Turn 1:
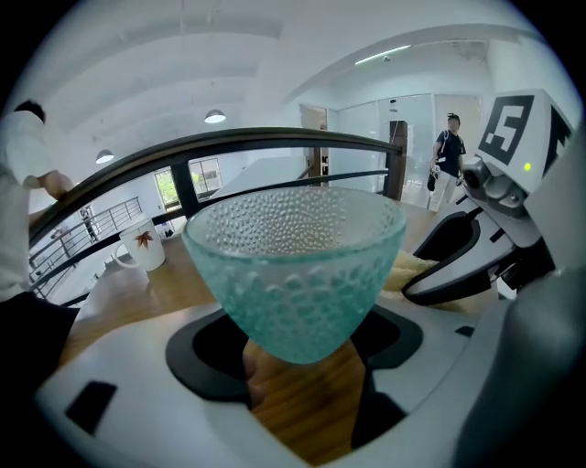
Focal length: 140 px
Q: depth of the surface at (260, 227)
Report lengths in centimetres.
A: Approximately 11.7 cm.
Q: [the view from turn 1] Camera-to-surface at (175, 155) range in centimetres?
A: Approximately 31.7 cm.
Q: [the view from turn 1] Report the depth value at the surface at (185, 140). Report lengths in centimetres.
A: Approximately 31.5 cm.
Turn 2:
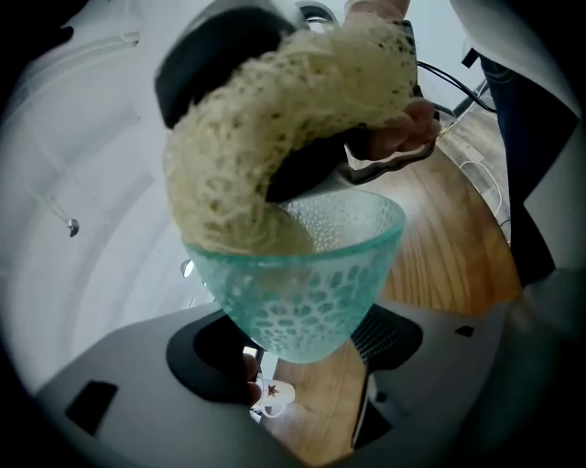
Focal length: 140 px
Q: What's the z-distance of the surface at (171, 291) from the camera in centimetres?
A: Approximately 324.7 cm.
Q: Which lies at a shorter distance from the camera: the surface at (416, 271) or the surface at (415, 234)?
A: The surface at (416, 271).
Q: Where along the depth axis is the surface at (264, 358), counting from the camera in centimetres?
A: Approximately 43.2 cm.
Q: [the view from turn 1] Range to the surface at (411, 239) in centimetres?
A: Approximately 23.8 cm.
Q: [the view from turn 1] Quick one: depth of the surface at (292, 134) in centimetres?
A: Approximately 48.8 cm.
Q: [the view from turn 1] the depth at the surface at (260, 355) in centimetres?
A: Approximately 9.9 cm.
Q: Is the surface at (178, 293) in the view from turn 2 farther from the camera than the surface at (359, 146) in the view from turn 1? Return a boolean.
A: True
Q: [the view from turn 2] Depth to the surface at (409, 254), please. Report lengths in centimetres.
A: Approximately 20.0 cm.
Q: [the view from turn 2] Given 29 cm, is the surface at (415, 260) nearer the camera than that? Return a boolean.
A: True
